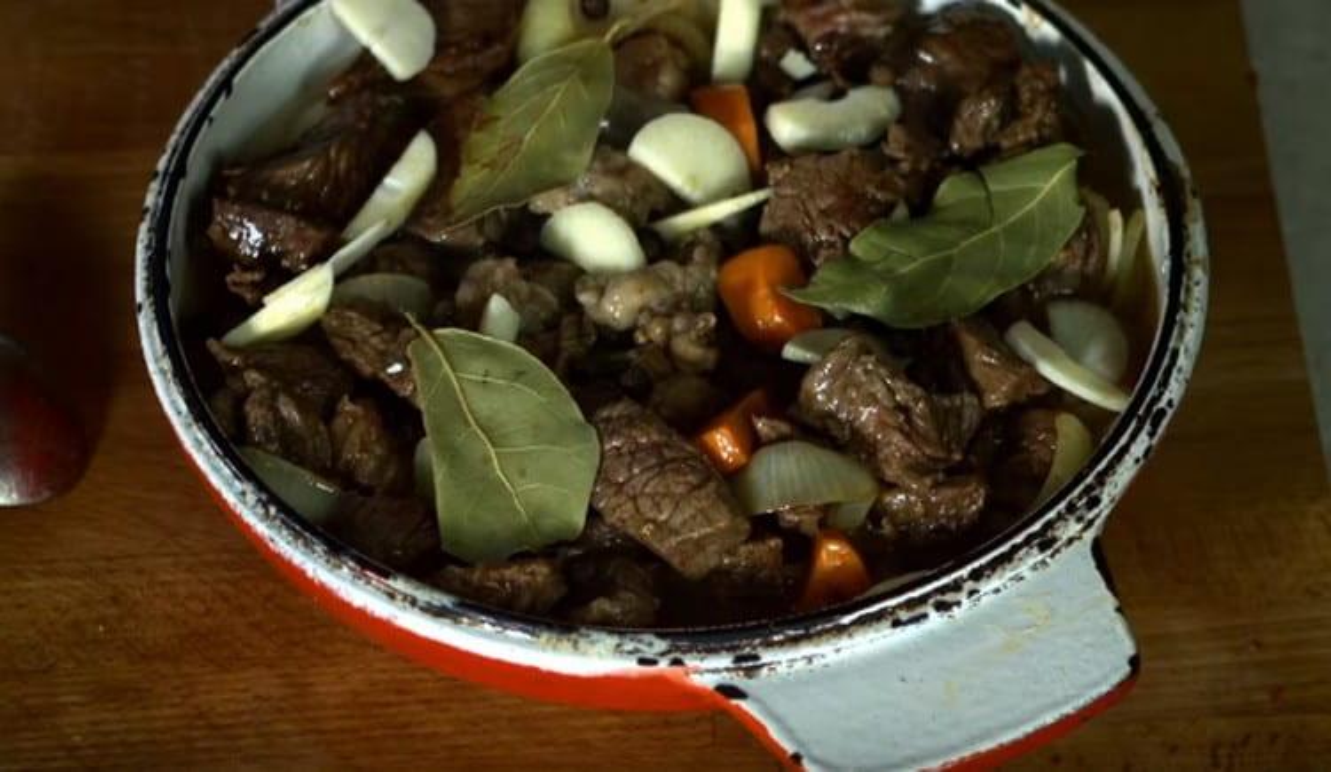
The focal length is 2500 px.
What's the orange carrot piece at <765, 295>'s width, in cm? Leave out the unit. 2.0
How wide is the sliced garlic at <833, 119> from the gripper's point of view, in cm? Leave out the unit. 1.3
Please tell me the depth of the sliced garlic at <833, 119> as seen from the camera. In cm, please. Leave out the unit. 63.1
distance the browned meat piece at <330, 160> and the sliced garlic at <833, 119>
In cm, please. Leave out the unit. 12.6
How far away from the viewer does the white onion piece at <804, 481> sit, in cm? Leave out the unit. 56.6
